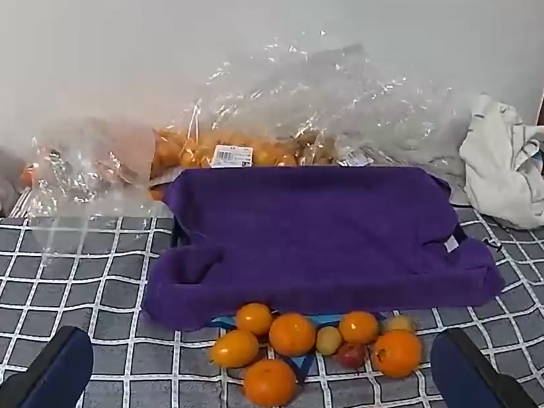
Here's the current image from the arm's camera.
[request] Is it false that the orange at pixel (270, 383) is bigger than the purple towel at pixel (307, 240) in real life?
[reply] Yes
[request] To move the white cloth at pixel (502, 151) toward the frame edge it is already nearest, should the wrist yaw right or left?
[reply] Left
